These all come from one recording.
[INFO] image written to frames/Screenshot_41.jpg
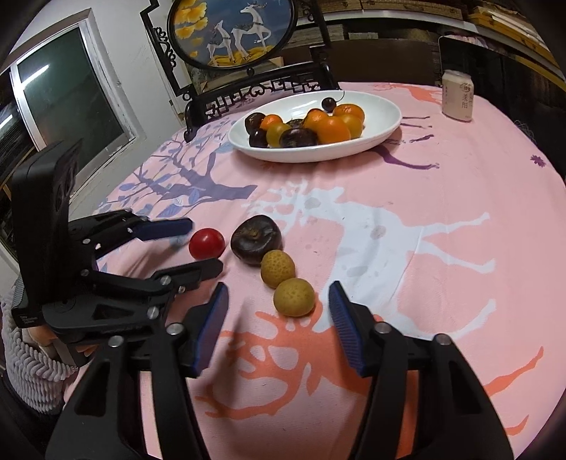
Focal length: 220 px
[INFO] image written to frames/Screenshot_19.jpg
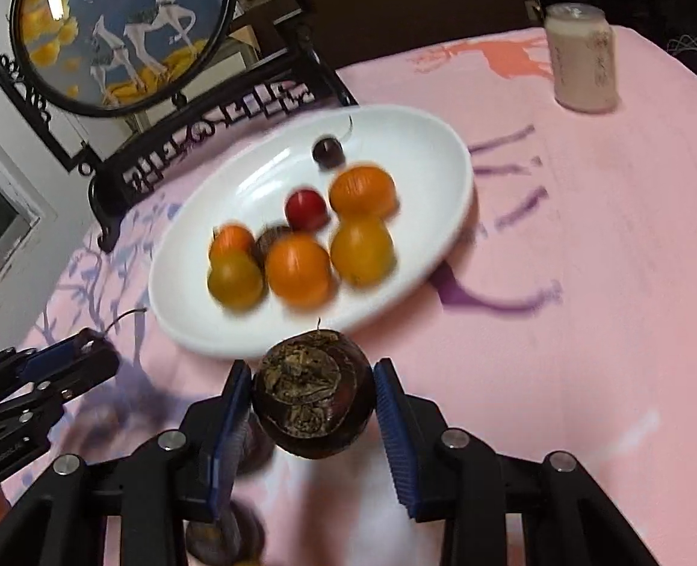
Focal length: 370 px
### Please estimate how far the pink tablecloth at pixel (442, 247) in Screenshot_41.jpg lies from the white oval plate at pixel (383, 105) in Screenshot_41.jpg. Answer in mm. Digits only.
252

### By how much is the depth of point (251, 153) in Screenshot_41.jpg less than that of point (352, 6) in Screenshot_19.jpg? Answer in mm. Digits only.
607

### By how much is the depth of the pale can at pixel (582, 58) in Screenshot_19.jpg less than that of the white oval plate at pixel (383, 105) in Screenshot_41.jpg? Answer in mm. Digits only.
56

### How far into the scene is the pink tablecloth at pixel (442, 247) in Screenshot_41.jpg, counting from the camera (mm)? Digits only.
129

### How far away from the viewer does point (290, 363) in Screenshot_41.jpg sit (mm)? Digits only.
110

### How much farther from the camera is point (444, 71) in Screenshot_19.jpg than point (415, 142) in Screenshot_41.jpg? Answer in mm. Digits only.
161

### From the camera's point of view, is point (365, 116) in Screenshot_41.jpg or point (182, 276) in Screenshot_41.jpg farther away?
point (365, 116) in Screenshot_41.jpg

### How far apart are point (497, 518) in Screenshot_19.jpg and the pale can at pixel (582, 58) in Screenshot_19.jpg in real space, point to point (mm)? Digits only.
319

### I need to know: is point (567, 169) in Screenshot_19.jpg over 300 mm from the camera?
No.

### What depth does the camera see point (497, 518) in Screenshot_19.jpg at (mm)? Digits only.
52

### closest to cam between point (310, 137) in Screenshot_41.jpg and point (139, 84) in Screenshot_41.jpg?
point (310, 137) in Screenshot_41.jpg

